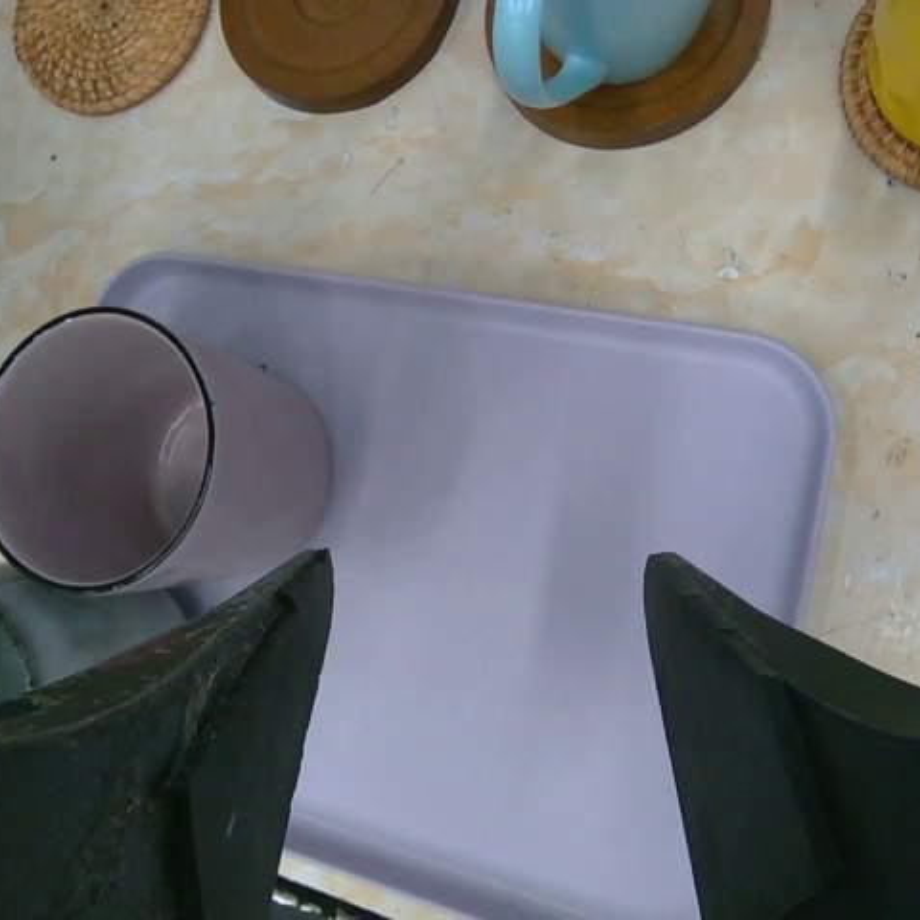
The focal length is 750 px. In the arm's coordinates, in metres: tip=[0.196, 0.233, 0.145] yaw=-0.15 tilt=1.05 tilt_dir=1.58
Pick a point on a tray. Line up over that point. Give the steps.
Tray: pixel (528, 449)
Going straight down, the gripper lands at: (586, 577)
Offset right in the picture ≈ -0.021 m
Offset up in the picture ≈ 0.047 m
Picture right, in the arm's axes = (cos(yaw), sin(yaw)) = (cos(-0.15), sin(-0.15)) = (0.989, -0.149)
Picture up, in the arm's axes = (-sin(yaw), cos(yaw)) = (0.149, 0.989)
Move = offset right * picture right + offset up * picture up = -0.021 * (0.989, -0.149) + 0.047 * (0.149, 0.989) = (-0.014, 0.050) m
New position = tip + move = (0.196, 0.233) + (-0.014, 0.050) = (0.182, 0.283) m
Length of the move = sqrt((-0.014)^2 + 0.050^2) = 0.052 m
Already lined up (within 0.02 m)? 0.052 >= 0.02, so no
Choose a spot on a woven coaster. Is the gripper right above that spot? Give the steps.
Woven coaster: pixel (96, 56)
Going straight down, the gripper lands at: (586, 577)
Offset right in the picture ≈ -0.225 m
Offset up in the picture ≈ 0.239 m
Picture right, in the arm's axes = (cos(yaw), sin(yaw)) = (cos(-0.15), sin(-0.15)) = (0.989, -0.149)
Picture up, in the arm's axes = (-sin(yaw), cos(yaw)) = (0.149, 0.989)
Move = offset right * picture right + offset up * picture up = -0.225 * (0.989, -0.149) + 0.239 * (0.149, 0.989) = (-0.187, 0.270) m
New position = tip + move = (0.196, 0.233) + (-0.187, 0.270) = (0.009, 0.503) m
Length of the move = sqrt((-0.187)^2 + 0.270^2) = 0.328 m
Lined up (within 0.02 m)? 0.328 >= 0.02, so no
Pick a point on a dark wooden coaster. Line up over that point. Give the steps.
Dark wooden coaster: pixel (322, 56)
Going straight down, the gripper lands at: (586, 577)
Offset right in the picture ≈ -0.106 m
Offset up in the picture ≈ 0.216 m
Picture right, in the arm's axes = (cos(yaw), sin(yaw)) = (cos(-0.15), sin(-0.15)) = (0.989, -0.149)
Picture up, in the arm's axes = (-sin(yaw), cos(yaw)) = (0.149, 0.989)
Move = offset right * picture right + offset up * picture up = -0.106 * (0.989, -0.149) + 0.216 * (0.149, 0.989) = (-0.073, 0.229) m
New position = tip + move = (0.196, 0.233) + (-0.073, 0.229) = (0.123, 0.462) m
Length of the move = sqrt((-0.073)^2 + 0.229^2) = 0.240 m
Already lined up (within 0.02 m)? 0.240 >= 0.02, so no
